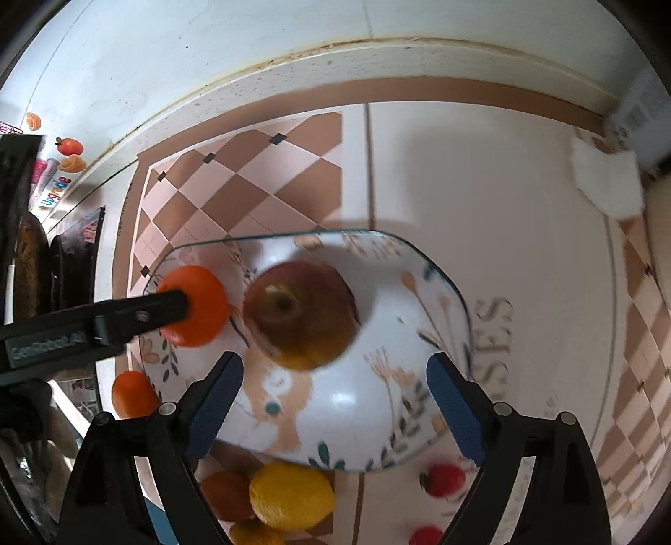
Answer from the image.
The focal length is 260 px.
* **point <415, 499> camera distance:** 15.1cm
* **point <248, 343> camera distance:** 18.8cm
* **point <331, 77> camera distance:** 19.0cm
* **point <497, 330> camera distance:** 15.2cm
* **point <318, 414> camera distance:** 16.8cm
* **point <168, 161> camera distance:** 24.9cm
